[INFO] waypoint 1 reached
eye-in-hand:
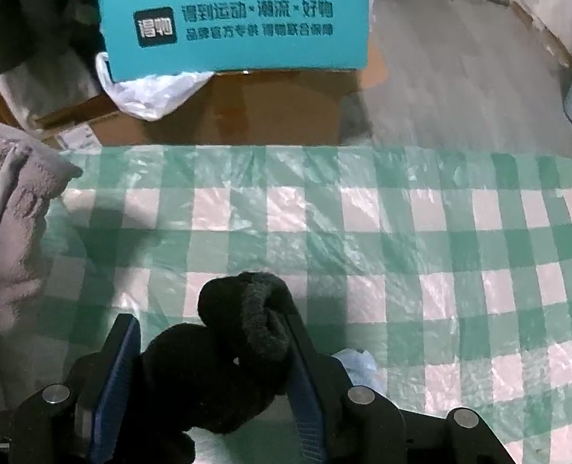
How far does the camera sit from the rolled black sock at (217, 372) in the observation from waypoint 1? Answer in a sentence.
The camera is 9.4 centimetres from the rolled black sock at (217, 372) in the observation from waypoint 1.
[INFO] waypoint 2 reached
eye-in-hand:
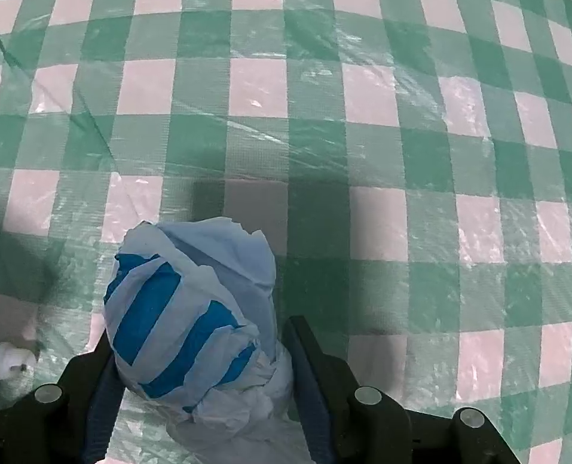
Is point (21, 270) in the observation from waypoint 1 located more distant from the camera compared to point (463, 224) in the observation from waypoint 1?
No.
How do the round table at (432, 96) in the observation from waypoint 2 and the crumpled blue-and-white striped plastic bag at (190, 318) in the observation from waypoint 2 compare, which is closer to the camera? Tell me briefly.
the crumpled blue-and-white striped plastic bag
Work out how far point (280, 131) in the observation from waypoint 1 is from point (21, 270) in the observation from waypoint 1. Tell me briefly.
Approximately 49.6 centimetres.
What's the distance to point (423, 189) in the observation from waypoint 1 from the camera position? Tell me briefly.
Close to 29.2 centimetres.
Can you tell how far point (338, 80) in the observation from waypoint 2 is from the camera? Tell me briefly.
I'd say 18.2 centimetres.
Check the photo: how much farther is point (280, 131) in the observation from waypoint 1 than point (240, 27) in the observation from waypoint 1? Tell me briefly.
by 18.1 centimetres
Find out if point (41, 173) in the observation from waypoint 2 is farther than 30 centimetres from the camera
No.
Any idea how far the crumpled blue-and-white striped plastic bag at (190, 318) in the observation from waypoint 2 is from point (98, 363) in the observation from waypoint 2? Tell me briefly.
Close to 2.9 centimetres.
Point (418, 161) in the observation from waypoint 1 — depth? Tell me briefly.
29.6 centimetres.
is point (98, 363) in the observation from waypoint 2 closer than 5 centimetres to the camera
No.
